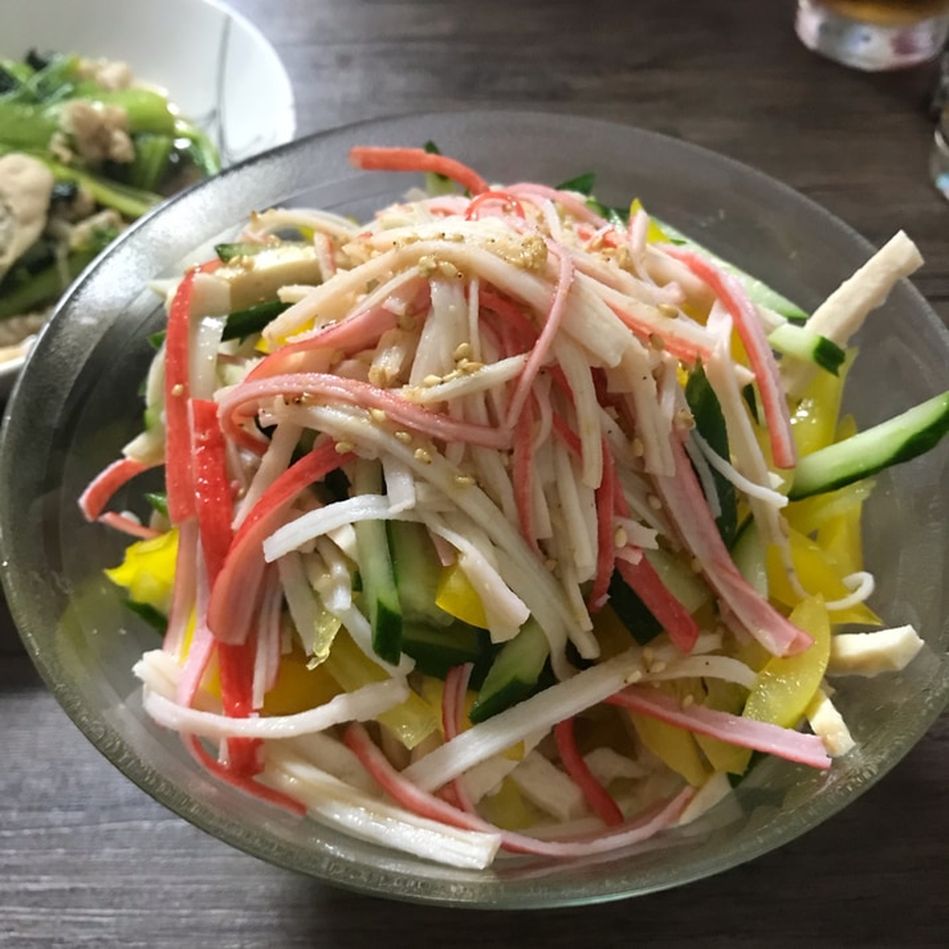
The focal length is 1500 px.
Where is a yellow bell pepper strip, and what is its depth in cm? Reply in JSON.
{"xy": [793, 671], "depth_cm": 30.8}
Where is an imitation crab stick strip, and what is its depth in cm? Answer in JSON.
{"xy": [508, 838], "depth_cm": 30.0}
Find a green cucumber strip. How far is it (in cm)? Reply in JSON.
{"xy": [377, 570], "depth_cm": 29.6}
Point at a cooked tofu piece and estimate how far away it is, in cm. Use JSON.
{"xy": [269, 273], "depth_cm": 34.0}
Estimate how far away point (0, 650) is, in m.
0.367
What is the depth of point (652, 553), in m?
0.310
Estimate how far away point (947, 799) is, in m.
0.339
